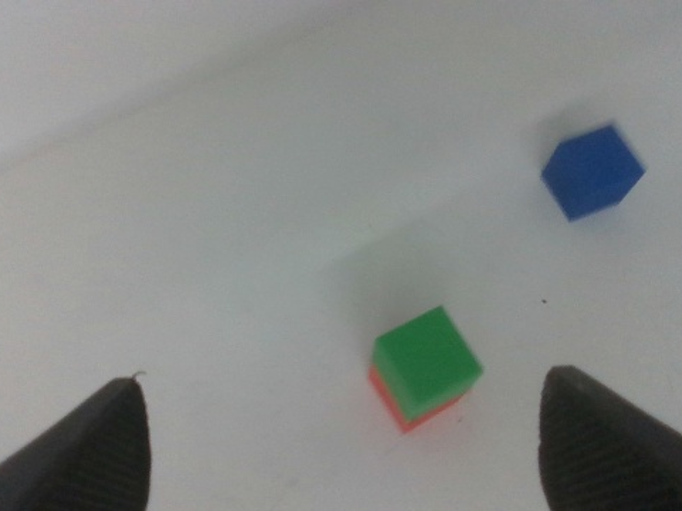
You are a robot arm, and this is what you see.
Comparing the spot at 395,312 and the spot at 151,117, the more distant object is the spot at 151,117.
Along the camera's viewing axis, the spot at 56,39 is 0.509 m out.
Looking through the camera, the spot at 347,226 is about 0.559 m away.
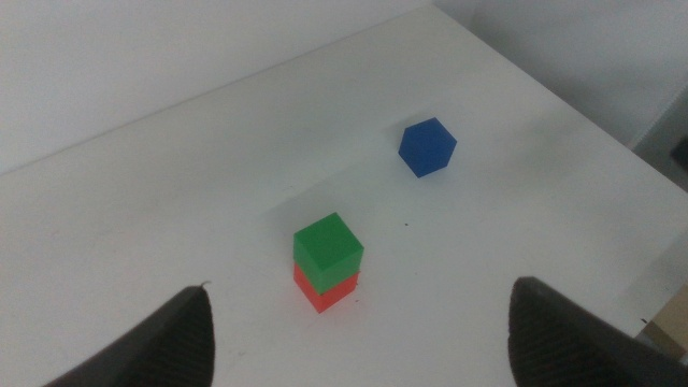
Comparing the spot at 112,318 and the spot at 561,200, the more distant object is the spot at 561,200.
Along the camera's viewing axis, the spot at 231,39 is 0.701 m out.
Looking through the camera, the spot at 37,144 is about 0.624 m away.
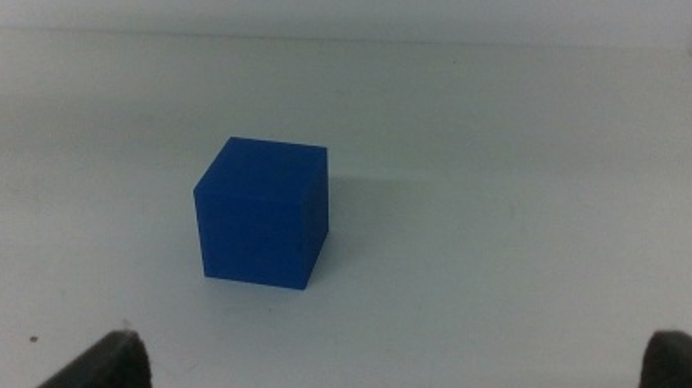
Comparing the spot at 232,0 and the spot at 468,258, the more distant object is the spot at 232,0.
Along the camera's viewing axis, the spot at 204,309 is 0.376 m out.
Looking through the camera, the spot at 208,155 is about 0.490 m away.
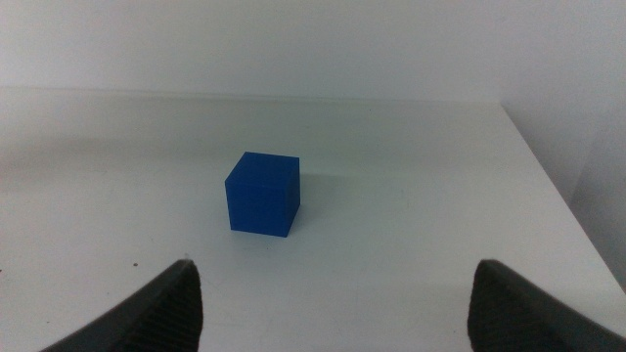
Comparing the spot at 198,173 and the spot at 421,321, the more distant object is the spot at 198,173.
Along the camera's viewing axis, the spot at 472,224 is 0.406 m out.
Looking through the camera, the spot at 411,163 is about 0.495 m away.
